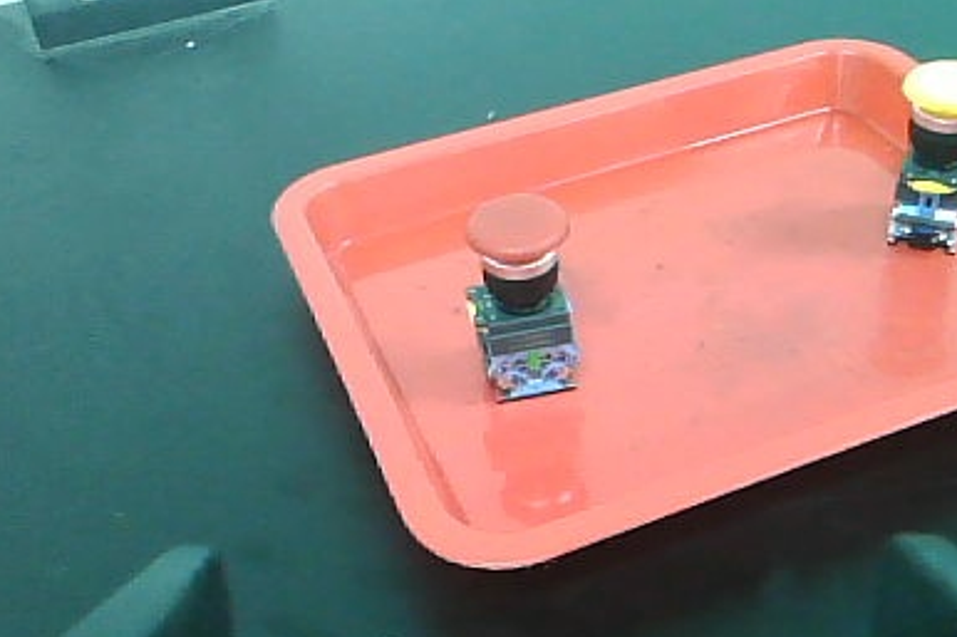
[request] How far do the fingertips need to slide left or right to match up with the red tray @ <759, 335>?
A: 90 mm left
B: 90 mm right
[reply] B
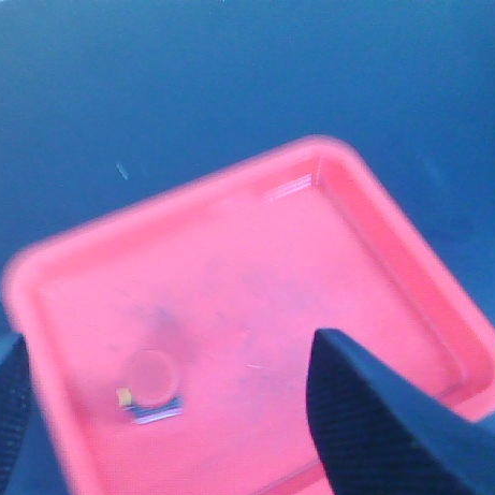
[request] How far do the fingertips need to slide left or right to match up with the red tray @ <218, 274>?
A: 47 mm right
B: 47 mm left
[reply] A
